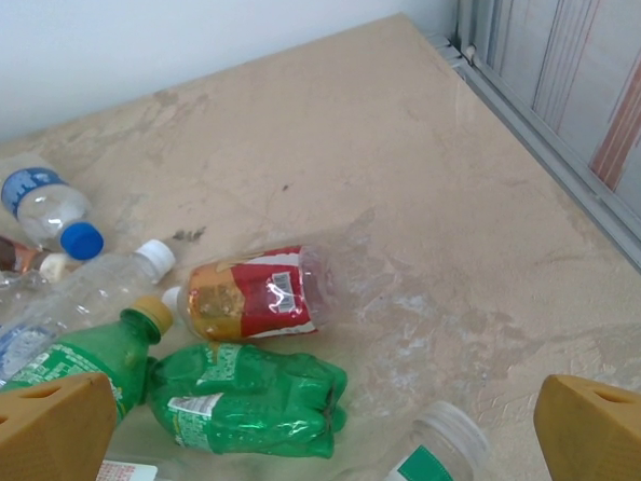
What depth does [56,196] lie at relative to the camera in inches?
15.09

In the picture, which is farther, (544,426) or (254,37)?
(254,37)

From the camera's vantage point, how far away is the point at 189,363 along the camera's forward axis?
28.6 cm

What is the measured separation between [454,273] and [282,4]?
40.6cm

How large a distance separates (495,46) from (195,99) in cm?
37.1

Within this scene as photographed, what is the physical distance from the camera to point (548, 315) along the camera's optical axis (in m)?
0.288

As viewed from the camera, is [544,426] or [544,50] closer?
[544,426]

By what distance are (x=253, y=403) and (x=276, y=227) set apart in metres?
0.174

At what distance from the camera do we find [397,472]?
0.679 ft

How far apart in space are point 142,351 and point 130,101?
1.337 feet

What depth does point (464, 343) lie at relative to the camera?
28.7 cm

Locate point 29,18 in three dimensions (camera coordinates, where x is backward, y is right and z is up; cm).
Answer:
(-47.4, -32.6, 24.9)

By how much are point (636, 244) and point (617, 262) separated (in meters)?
0.065

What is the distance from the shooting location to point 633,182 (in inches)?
14.32

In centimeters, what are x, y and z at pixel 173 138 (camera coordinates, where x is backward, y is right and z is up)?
(-49.0, -17.0, 11.8)

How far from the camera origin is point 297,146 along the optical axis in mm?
441

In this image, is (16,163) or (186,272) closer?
(186,272)

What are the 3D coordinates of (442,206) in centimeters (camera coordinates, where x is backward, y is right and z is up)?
(-35.9, 10.4, 2.9)

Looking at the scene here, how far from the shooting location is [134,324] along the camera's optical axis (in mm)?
277

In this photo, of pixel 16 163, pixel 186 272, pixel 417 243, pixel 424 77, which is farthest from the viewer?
pixel 424 77

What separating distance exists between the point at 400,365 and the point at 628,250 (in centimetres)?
20.0

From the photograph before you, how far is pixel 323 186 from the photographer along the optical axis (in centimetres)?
39.9

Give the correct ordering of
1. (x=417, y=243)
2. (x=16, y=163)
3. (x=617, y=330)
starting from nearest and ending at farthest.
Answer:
(x=617, y=330), (x=417, y=243), (x=16, y=163)
